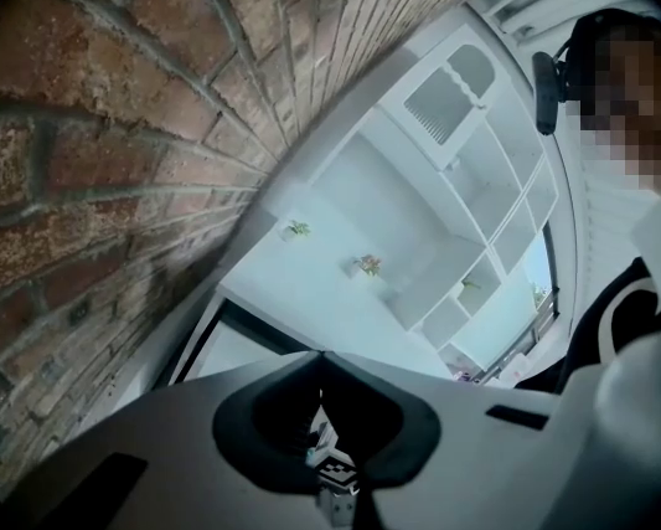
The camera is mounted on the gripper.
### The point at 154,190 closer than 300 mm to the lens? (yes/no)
Yes

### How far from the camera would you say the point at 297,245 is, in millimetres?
645 mm

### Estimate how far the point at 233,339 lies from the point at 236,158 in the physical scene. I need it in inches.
13.6 in

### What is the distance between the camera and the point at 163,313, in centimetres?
42.8 cm

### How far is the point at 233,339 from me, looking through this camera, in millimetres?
318 mm

